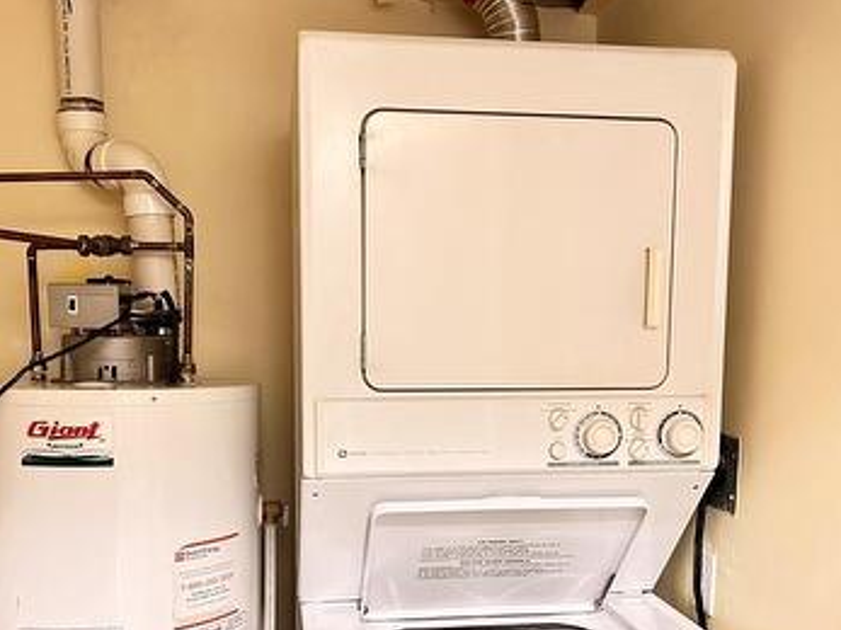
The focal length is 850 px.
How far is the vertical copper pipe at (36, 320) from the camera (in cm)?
180.4
